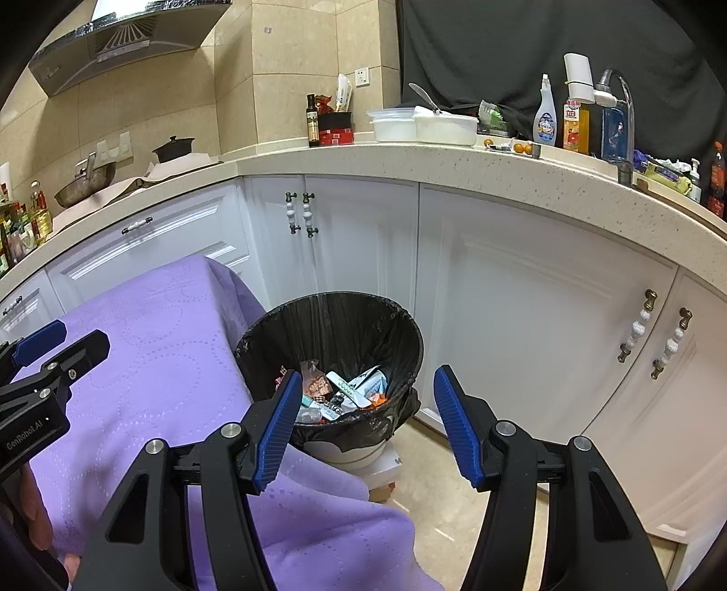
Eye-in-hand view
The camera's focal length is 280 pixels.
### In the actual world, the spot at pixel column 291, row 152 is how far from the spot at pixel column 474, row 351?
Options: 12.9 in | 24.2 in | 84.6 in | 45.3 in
24.2 in

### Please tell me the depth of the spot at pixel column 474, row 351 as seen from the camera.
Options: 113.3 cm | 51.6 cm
51.6 cm

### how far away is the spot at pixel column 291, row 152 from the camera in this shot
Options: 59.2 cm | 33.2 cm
59.2 cm

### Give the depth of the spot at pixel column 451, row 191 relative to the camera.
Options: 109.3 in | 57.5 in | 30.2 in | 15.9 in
15.9 in

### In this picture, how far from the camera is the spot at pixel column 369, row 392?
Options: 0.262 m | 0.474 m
0.474 m

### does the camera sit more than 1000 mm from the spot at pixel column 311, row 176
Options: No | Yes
No

